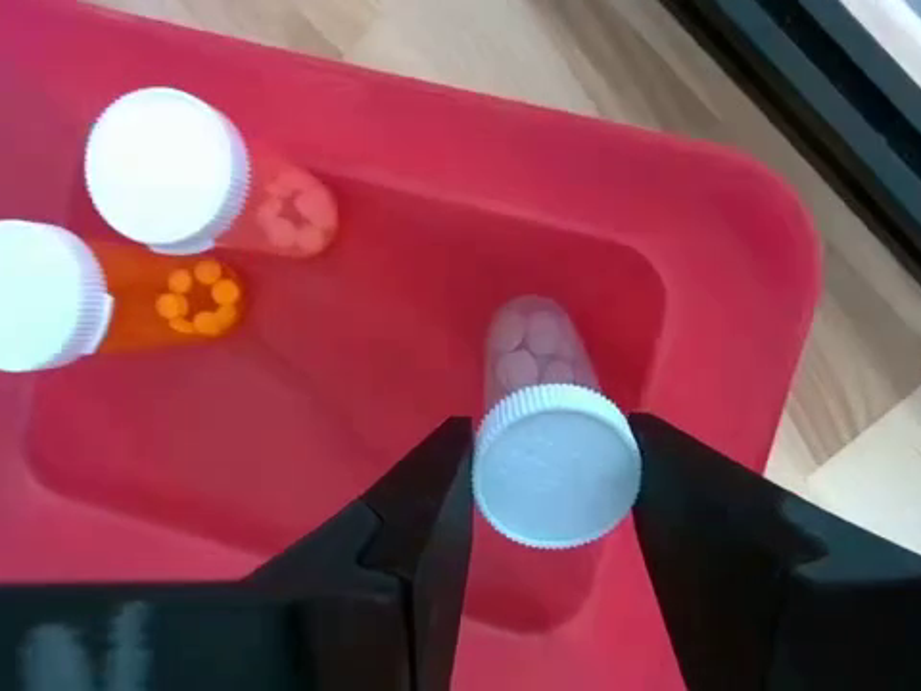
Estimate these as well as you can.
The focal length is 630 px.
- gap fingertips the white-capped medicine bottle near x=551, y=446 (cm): 1.6
